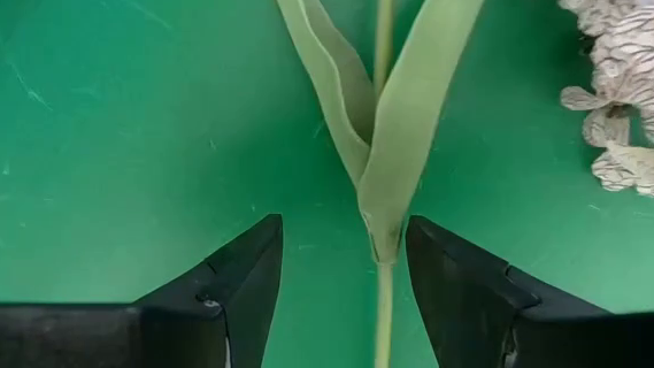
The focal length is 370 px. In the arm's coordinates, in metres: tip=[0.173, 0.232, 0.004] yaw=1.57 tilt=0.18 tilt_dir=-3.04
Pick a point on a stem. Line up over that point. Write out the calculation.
Stem: pixel (385, 291)
Spot straight below the gripper: (344, 207)
Error right in the image ≈ 0.016 m
Error up in the image ≈ -0.032 m
Image right, in the arm's axes = (cos(yaw), sin(yaw)) = (cos(1.57), sin(1.57)) = (0.001, 1.000)
Image up, in the arm's axes = (-sin(yaw), cos(yaw)) = (-1.000, 0.001)
Move = error right · image right + error up · image up = 0.016 · (0.001, 1.000) + (-0.032) · (-1.000, 0.001) = (0.032, 0.016) m
Target = tip + move = (0.173, 0.232) + (0.032, 0.016) = (0.205, 0.248) m
Length of the move = √(0.032² + 0.016²) = 0.036 m
Lined up before the move (within 0.02 m)? 0.036 ≥ 0.02, so no
